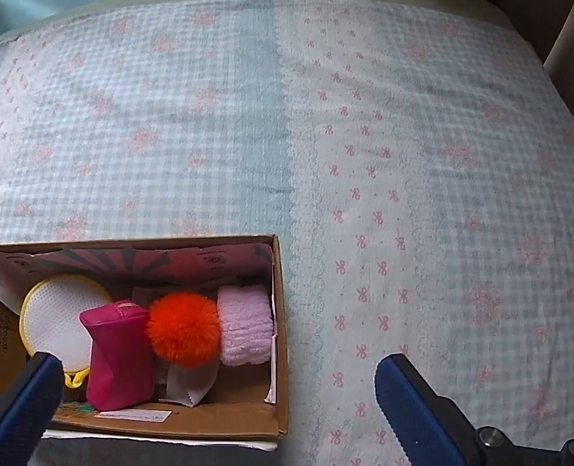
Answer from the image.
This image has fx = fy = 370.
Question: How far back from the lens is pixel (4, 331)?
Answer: about 311 millimeters

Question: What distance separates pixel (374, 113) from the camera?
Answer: about 483 millimeters

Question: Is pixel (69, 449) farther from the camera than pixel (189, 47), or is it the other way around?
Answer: pixel (189, 47)

